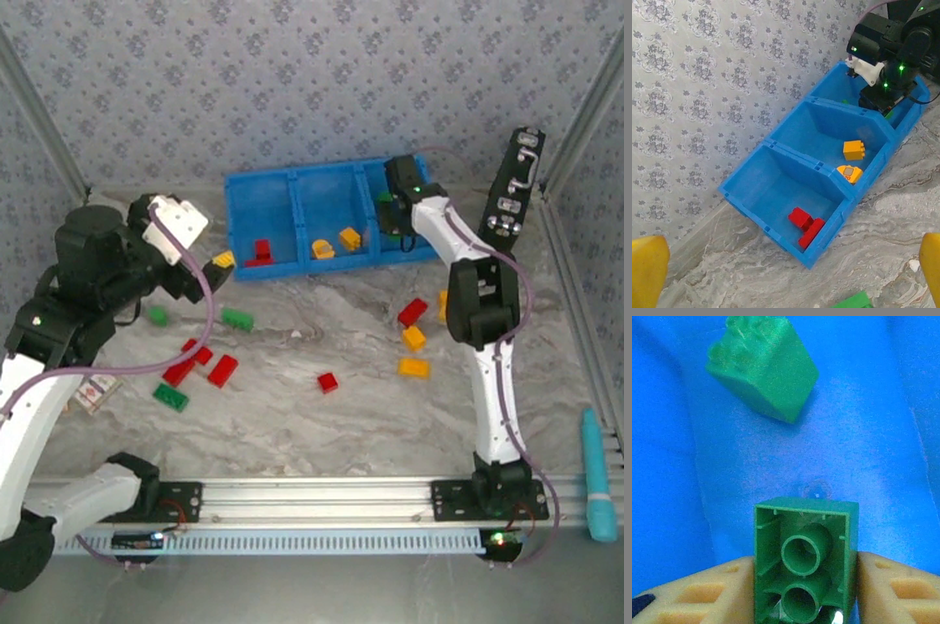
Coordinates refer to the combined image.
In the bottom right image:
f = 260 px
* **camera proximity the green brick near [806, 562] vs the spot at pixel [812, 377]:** green brick near [806, 562]
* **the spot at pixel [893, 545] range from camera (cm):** 13.5
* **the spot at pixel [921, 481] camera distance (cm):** 13.5
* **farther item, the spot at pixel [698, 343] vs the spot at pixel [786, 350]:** spot at pixel [698, 343]
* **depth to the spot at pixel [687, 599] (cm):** 7.1
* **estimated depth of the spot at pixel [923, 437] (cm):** 12.7
